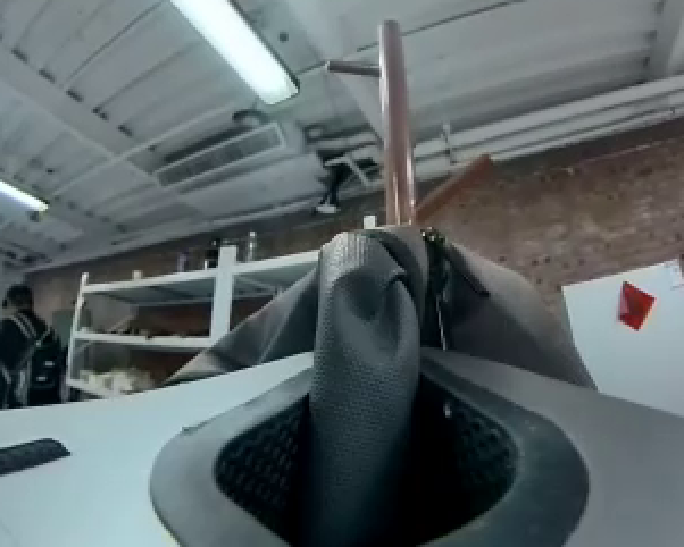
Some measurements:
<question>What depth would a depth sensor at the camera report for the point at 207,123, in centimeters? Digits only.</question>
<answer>218</answer>
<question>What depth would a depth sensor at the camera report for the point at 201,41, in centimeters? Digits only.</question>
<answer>151</answer>
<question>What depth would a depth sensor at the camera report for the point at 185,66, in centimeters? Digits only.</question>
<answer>168</answer>
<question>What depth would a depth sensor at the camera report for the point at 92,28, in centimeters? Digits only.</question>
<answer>136</answer>
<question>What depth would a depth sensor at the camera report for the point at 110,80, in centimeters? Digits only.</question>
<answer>175</answer>
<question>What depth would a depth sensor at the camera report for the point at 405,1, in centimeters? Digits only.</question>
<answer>127</answer>
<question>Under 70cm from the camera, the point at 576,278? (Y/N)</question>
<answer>N</answer>
